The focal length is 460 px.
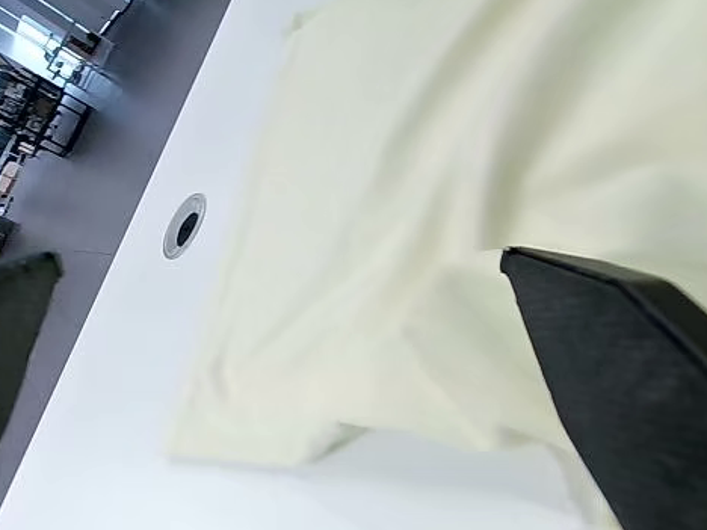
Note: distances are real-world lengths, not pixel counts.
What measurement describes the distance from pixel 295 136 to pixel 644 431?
31.5cm

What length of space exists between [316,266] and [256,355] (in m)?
0.07

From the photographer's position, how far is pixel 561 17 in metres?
0.20

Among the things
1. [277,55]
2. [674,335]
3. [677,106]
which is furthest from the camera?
[277,55]

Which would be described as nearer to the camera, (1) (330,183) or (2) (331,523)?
(2) (331,523)

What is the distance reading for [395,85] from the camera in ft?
0.93

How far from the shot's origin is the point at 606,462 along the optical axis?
2.82 inches

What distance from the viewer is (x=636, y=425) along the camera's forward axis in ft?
0.21

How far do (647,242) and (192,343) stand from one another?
282 mm

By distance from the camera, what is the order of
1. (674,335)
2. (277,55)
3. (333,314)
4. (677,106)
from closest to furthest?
(674,335) → (677,106) → (333,314) → (277,55)

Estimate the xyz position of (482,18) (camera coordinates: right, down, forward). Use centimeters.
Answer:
(6.7, -13.0, 24.5)

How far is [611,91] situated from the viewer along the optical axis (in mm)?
185

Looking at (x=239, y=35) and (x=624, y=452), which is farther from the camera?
(x=239, y=35)

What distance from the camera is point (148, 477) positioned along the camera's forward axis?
0.29 meters

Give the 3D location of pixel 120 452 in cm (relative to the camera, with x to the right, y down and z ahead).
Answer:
(-17.3, 13.9, 32.9)

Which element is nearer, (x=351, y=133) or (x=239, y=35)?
(x=351, y=133)

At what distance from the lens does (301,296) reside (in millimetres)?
264

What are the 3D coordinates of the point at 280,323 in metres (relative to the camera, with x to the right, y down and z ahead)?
(-0.044, 0.035, 0.269)

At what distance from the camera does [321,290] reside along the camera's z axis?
0.25m

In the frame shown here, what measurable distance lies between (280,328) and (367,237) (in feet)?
0.25

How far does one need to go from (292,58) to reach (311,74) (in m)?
0.05

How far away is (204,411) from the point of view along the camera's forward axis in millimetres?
282

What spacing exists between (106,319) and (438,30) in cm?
40.0
